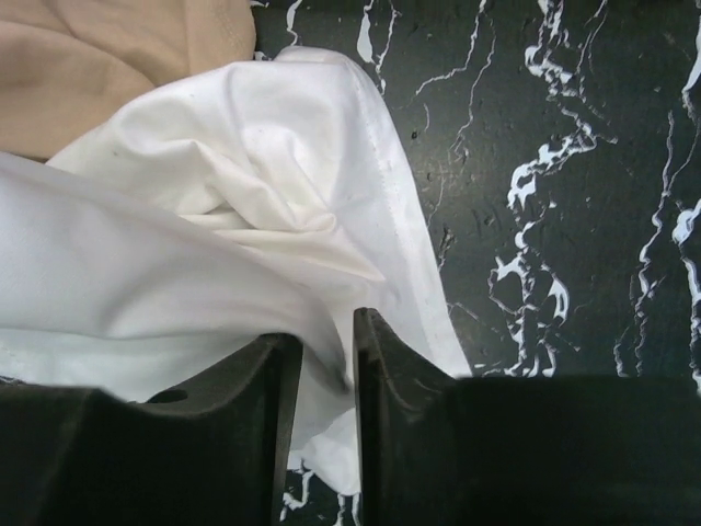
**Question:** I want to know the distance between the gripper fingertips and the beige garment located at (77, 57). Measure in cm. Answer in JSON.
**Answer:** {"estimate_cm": 15.6}

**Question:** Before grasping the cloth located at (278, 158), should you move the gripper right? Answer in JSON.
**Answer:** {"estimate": false}

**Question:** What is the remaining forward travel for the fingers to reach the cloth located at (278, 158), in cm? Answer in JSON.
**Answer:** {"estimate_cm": 10.6}

